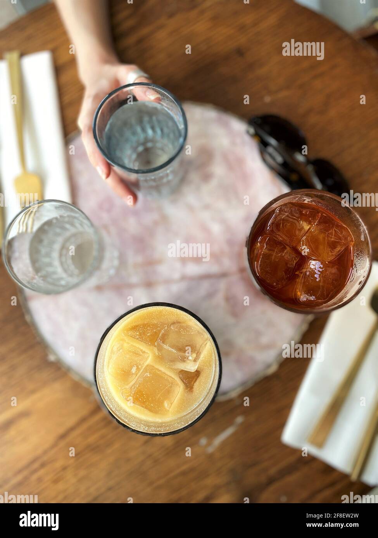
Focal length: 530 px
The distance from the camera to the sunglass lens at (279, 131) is 18 in.
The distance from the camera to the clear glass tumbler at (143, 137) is 19 in.
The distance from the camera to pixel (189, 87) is 19 in.
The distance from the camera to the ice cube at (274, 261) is 17 in.
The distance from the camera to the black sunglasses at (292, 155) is 19 in.
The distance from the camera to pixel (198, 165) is 19 in.
